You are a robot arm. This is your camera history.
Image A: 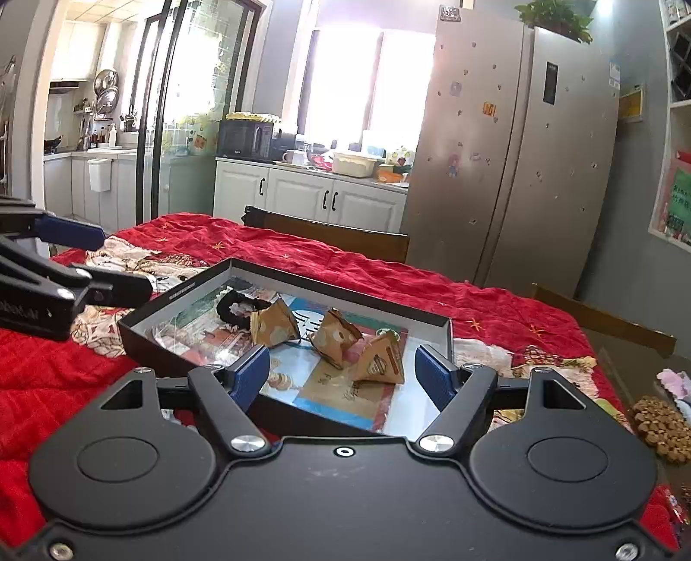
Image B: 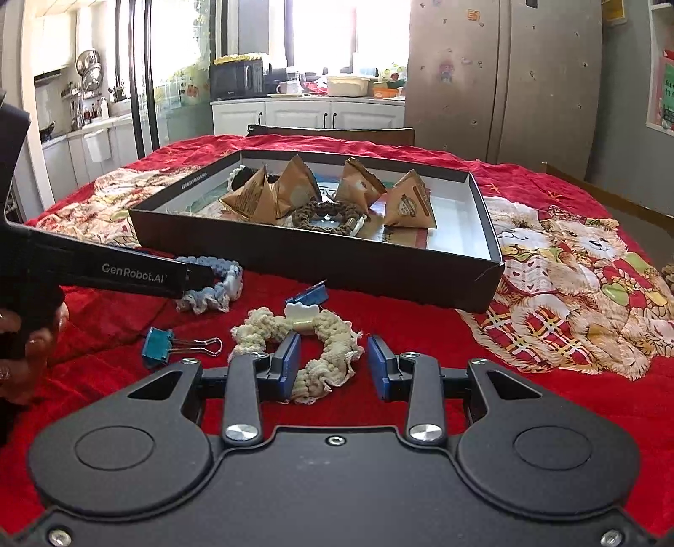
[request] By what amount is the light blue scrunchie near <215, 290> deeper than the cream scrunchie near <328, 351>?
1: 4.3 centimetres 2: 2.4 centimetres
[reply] 1
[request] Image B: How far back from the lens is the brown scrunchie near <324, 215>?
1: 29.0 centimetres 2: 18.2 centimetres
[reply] 1
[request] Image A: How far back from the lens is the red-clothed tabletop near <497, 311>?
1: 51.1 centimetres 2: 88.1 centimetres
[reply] 1
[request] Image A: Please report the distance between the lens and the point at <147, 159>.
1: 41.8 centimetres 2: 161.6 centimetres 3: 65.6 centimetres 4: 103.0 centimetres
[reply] 2
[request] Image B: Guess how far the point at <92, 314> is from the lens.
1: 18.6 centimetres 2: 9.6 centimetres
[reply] 1
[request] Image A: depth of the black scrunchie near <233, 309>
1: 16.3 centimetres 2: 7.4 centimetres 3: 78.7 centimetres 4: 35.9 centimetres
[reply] 4
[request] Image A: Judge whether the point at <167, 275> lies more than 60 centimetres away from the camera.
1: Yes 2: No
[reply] 2
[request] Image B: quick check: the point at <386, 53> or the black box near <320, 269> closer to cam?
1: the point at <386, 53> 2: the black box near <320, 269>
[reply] 2
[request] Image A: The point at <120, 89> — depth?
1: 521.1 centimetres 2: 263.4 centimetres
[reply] 2
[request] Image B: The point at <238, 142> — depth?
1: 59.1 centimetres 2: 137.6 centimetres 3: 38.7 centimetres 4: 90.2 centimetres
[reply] 1
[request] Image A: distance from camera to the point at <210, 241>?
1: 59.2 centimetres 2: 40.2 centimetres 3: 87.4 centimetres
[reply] 1
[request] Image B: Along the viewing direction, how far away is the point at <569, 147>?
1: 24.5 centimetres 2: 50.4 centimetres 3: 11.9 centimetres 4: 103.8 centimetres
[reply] 4
